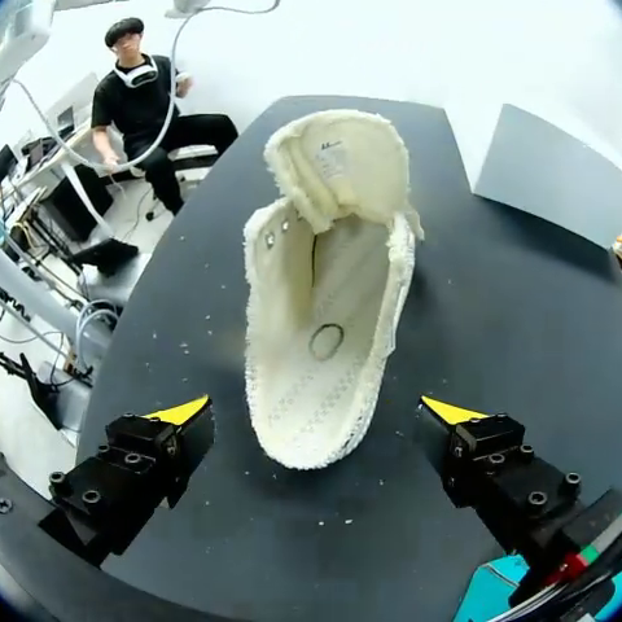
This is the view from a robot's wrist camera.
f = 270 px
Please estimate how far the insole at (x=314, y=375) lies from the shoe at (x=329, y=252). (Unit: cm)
11.2 centimetres
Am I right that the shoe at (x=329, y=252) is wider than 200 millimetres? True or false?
false
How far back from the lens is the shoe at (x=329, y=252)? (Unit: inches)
9.6 inches
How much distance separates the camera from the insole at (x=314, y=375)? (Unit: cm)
19.1 centimetres
